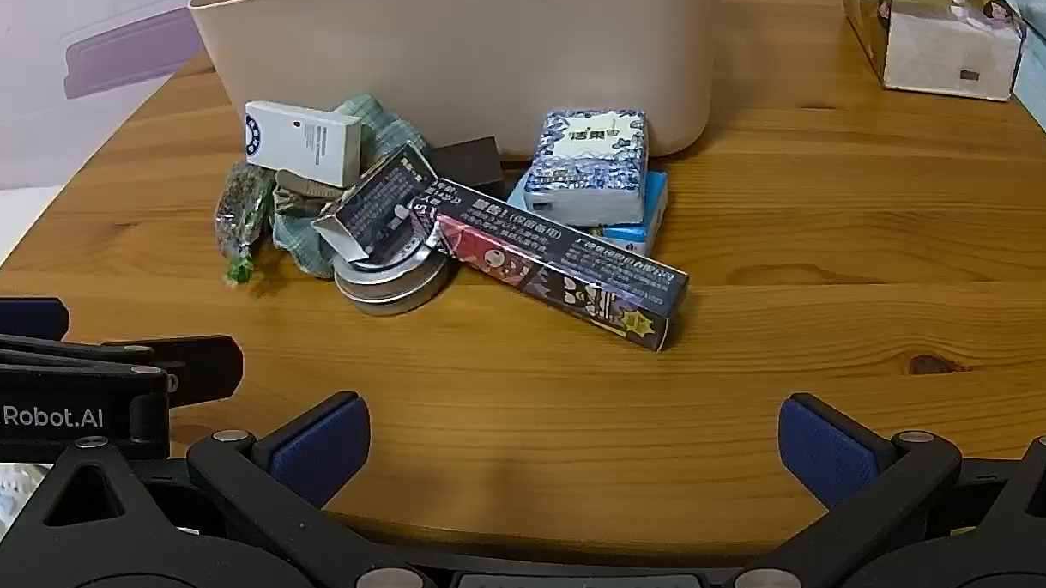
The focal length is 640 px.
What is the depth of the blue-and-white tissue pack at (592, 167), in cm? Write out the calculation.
Physical size ≈ 4.8 cm
Edges: (530, 165), (646, 170)
Apparent size = sqrt((646 - 530)^2 + (170 - 165)^2) = 116 px
Distance from the camera = focal length * physical size / apparent size = 640 * 4.8 / 116 = 26.5 cm
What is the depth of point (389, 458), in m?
0.216
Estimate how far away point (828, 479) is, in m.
0.107
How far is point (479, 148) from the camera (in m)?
0.302
